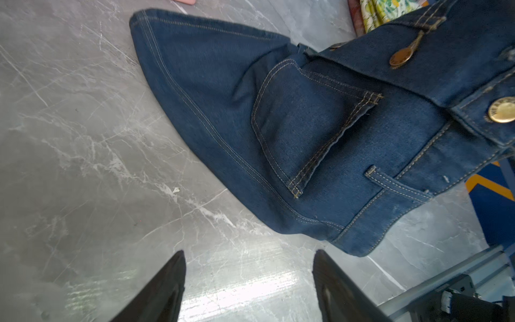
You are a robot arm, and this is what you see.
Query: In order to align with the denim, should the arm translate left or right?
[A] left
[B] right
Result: [B] right
